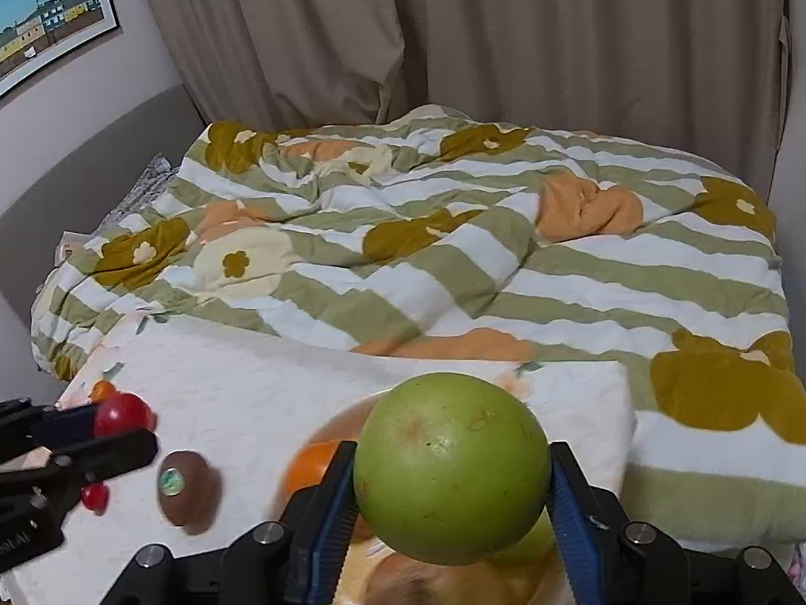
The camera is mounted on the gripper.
1. How wide must the gripper open to fit around the large green apple at (451, 459)? Answer in m. A rough figure will do.
0.05 m
2. the small red tomato at (120, 412) vs the striped quilt, which is further away
The striped quilt
